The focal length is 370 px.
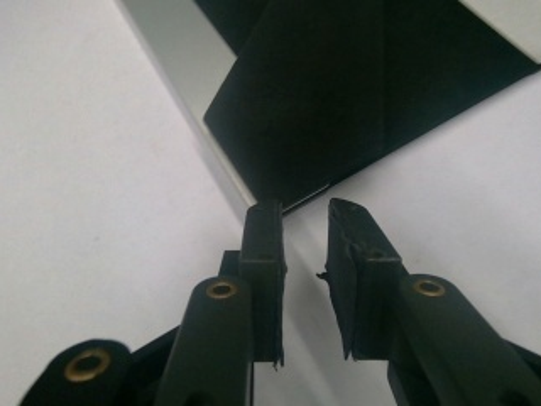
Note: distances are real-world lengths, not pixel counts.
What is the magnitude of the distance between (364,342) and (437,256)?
6.4 centimetres

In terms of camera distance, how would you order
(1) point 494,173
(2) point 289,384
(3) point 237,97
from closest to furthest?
(2) point 289,384 < (1) point 494,173 < (3) point 237,97

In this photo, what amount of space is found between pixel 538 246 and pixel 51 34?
228mm

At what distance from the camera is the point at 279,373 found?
113 millimetres

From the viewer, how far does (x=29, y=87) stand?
16.6 cm

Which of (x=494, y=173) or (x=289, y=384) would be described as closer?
(x=289, y=384)

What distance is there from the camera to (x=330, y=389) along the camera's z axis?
110 millimetres

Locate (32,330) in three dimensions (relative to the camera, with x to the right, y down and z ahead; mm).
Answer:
(-79, 43, 122)

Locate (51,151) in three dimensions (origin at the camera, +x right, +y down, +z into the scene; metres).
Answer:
(-0.090, -0.021, 0.151)

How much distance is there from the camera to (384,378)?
0.110 metres

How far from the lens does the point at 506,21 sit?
164 mm

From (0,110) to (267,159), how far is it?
0.122 m

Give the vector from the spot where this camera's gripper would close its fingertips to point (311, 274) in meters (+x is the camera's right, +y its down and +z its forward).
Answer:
(0.004, 0.018, 0.012)

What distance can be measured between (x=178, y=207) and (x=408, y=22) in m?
0.132

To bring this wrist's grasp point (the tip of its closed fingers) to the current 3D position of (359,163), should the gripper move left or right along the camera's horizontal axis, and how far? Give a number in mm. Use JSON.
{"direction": "right", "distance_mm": 24}

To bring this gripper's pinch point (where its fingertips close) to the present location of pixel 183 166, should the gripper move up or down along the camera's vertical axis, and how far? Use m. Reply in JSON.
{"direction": "up", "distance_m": 0.021}

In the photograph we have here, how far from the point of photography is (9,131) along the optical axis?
0.514ft

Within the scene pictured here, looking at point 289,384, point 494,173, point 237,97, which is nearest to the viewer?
point 289,384

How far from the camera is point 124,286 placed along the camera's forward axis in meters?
0.126

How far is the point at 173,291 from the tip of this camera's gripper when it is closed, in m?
0.050

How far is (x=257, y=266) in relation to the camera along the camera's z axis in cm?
7.1

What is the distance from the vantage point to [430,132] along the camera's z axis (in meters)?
0.144

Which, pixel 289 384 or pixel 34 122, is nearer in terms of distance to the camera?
pixel 289 384

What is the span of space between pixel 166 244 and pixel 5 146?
0.086 meters

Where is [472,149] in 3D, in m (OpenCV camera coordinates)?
(0.078, -0.021, 0.140)

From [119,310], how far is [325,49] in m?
0.135

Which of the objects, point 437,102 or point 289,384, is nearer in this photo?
point 289,384
